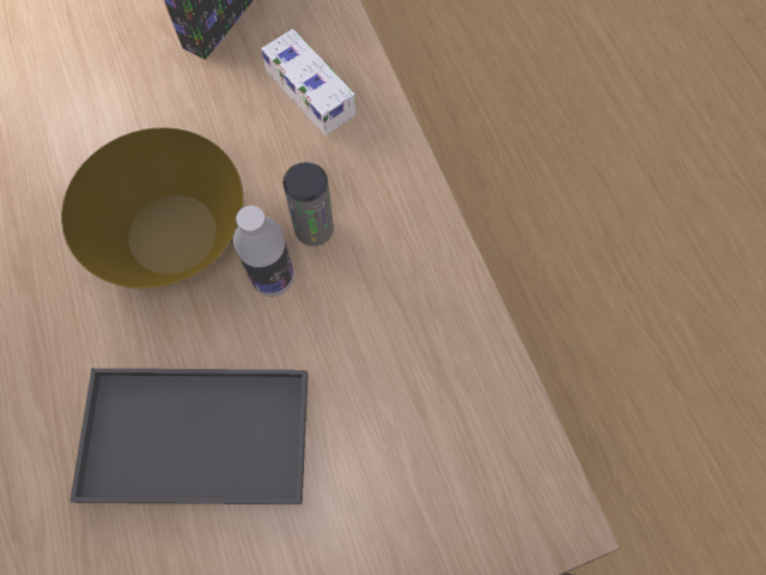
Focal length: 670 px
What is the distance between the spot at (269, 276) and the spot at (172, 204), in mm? 209
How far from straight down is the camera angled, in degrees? 21
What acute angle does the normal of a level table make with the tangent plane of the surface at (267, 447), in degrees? 90
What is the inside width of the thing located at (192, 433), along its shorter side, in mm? 144
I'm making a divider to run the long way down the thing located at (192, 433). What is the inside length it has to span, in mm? 250
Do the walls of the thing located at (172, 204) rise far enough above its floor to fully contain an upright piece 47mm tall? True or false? true
